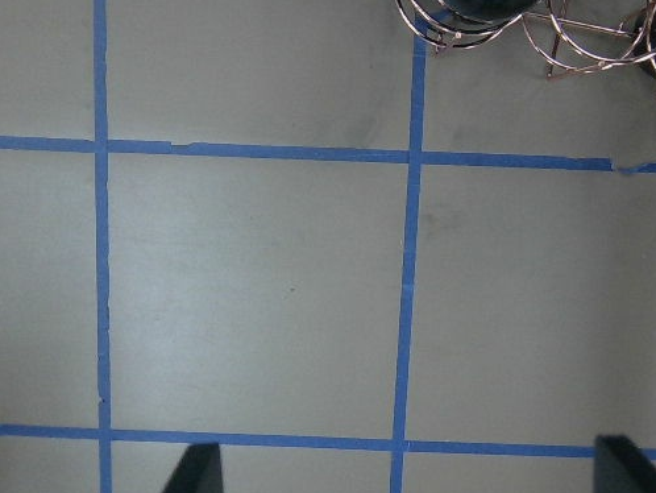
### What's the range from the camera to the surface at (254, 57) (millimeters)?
460 mm.

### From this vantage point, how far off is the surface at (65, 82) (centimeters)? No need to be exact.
47 cm.

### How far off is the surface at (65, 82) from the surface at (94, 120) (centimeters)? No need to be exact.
4 cm.

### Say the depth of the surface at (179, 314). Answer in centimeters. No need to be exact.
50 cm.

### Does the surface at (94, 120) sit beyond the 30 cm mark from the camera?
Yes.

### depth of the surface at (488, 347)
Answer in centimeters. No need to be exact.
49 cm.

